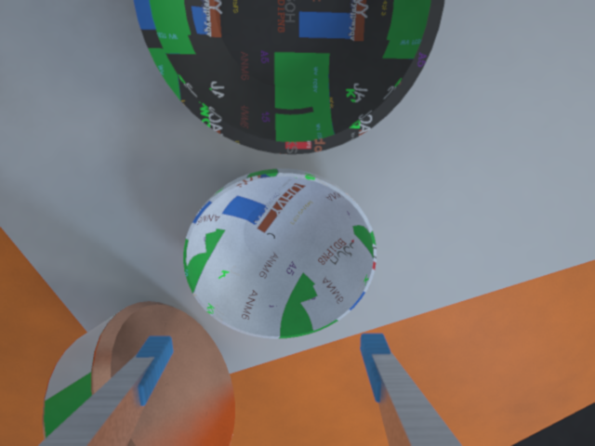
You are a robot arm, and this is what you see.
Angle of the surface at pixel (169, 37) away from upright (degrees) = 27
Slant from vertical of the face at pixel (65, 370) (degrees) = 15
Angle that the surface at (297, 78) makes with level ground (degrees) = 0
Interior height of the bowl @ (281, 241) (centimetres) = 3.0
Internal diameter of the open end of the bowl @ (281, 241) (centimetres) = 8.1
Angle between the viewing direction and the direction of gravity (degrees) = 26
